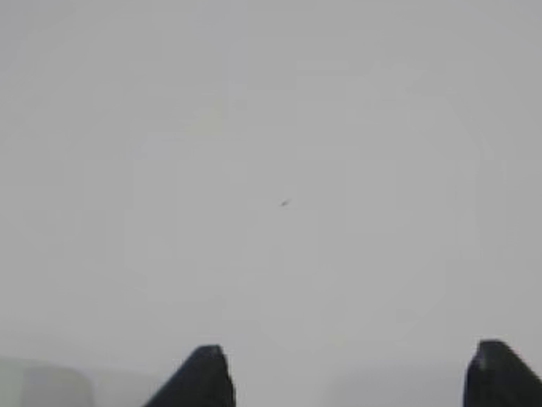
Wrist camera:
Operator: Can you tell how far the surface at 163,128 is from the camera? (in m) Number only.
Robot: 0.552
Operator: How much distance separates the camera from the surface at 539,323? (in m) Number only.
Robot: 0.325
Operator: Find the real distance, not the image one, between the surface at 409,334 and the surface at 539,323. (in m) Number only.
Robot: 0.058
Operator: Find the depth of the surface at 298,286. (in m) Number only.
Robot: 0.388
